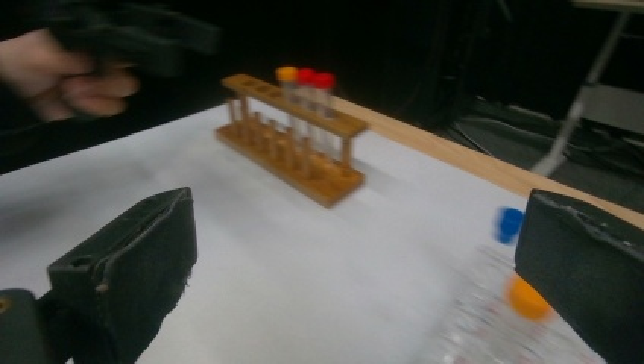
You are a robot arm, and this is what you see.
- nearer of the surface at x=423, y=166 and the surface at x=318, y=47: the surface at x=423, y=166
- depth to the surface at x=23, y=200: 39.4 cm
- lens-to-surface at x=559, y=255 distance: 7.5 cm
